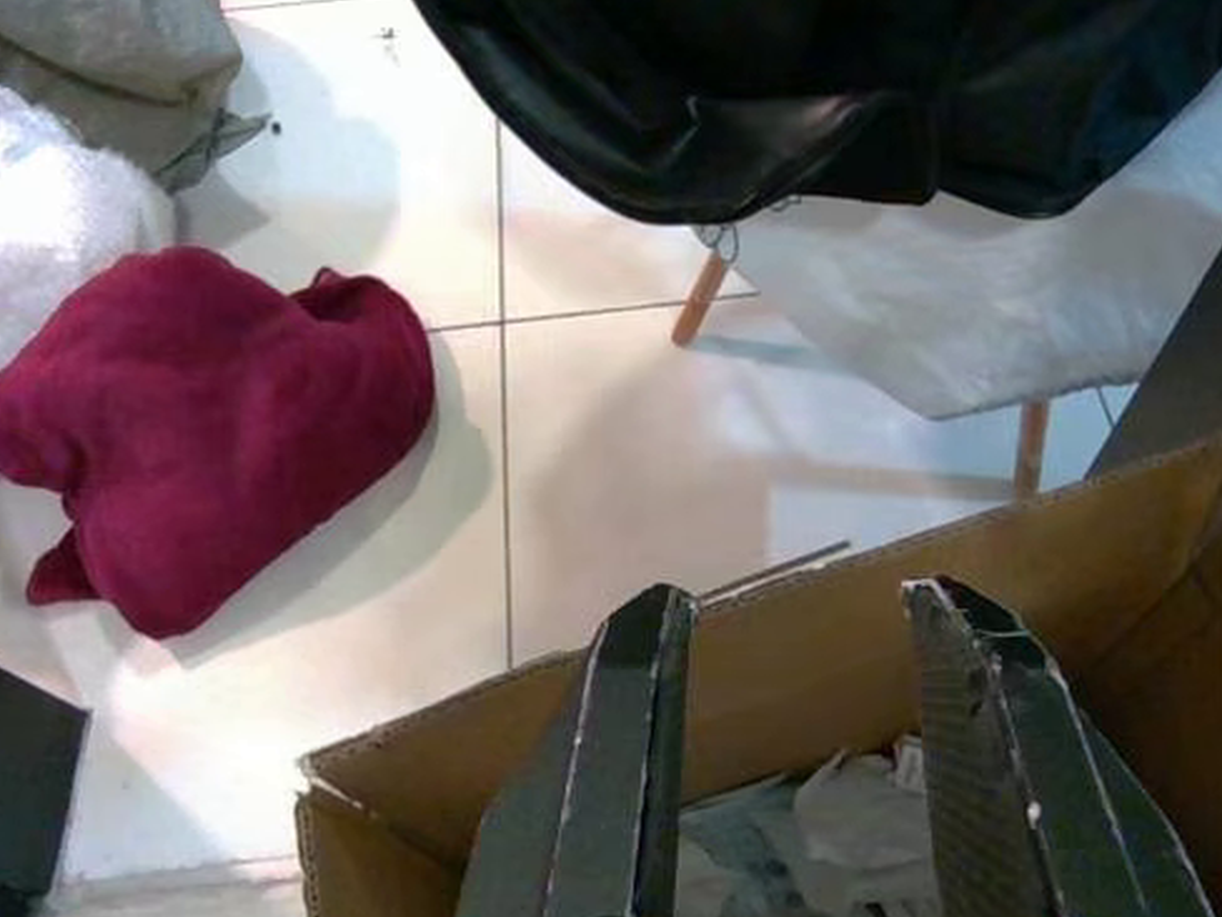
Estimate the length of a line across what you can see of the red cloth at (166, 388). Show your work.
Actual span ≈ 25.5 cm
Endpoints: (83, 286), (292, 542)
Span in pixels = √((292 − 83)² + (542 − 286)²) = 330 px
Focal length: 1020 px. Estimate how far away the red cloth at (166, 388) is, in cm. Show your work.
Depth = focal length × actual span / span in pixels = 1020 × 25.5 / 330 = 78.8 cm
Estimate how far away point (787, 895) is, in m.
0.606
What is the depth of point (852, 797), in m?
0.661
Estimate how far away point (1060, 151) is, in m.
0.525
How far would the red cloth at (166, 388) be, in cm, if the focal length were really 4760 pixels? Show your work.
Depth = focal length × actual span / span in pixels = 4760 × 25.5 / 330 = 367.8 cm
